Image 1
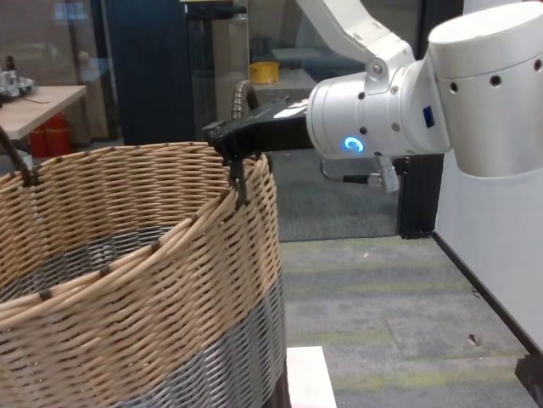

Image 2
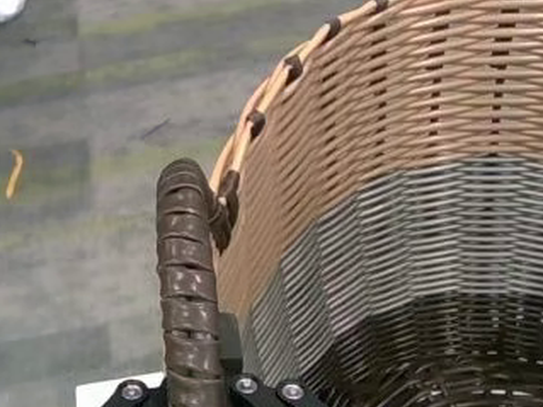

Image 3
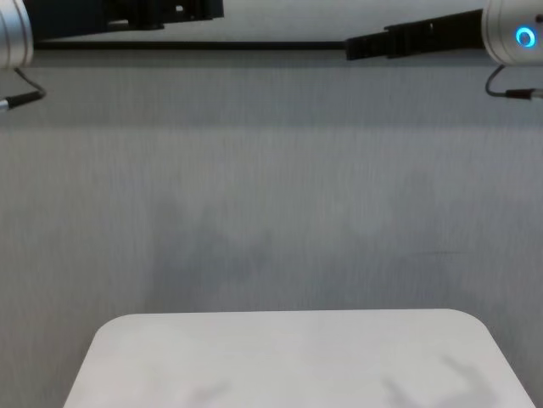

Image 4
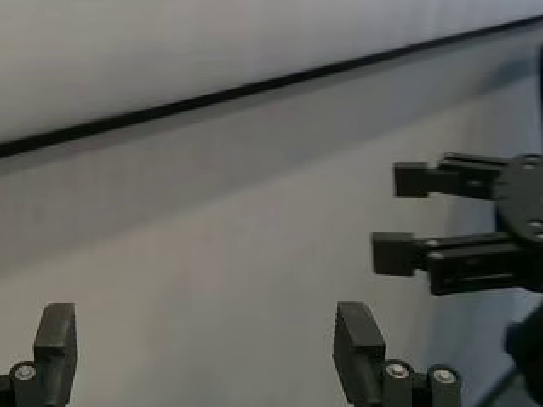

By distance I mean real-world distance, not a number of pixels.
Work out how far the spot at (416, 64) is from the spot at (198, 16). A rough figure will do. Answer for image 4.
0.4 meters.
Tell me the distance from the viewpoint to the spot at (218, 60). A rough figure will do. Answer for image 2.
1.6 meters.
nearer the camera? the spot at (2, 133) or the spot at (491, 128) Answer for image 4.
The spot at (2, 133).
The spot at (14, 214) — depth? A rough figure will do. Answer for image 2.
1.3 meters.
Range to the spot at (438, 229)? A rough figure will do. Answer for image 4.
1.2 meters.
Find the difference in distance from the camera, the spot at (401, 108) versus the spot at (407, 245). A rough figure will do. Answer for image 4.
0.5 meters.
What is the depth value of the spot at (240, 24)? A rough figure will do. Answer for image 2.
1.6 meters.
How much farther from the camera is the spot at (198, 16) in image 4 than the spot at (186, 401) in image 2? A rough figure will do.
0.4 meters.
